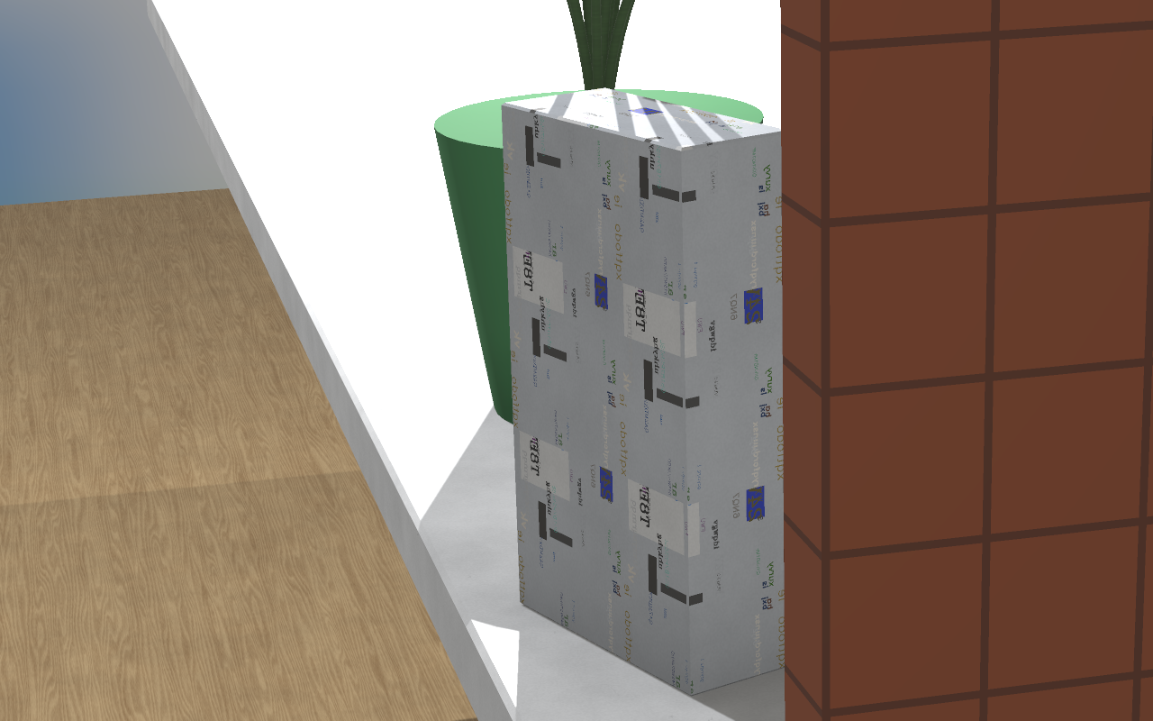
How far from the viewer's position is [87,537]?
132.64 inches

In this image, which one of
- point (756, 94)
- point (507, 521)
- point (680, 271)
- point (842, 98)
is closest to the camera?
point (842, 98)

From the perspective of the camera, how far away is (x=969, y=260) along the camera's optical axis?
39.5cm

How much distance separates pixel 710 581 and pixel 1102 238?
0.372 meters

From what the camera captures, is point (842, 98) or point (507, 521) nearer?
point (842, 98)

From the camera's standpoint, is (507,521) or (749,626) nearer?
(749,626)

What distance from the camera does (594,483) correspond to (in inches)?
31.04

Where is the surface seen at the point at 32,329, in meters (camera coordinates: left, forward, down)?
(0.940, 4.394, -0.054)

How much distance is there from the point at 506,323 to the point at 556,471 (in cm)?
20.8

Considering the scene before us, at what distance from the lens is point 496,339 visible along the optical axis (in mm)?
1017

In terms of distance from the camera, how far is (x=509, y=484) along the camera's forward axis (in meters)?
0.959

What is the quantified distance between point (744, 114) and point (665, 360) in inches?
11.81

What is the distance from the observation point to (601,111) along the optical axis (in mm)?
775

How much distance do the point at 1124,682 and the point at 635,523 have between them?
0.359 metres

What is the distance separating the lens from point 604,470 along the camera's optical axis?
782 millimetres

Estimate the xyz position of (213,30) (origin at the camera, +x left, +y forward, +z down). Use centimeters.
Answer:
(29.7, 208.0, -27.0)

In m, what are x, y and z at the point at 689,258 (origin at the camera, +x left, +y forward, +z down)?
(-0.032, 0.727, -0.029)

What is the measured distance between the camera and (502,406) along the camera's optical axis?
3.393 feet

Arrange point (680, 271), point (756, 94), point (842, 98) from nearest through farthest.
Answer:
1. point (842, 98)
2. point (680, 271)
3. point (756, 94)

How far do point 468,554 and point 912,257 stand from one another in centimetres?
51.0

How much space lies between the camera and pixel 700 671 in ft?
2.506

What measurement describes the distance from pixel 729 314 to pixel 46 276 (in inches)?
163.46
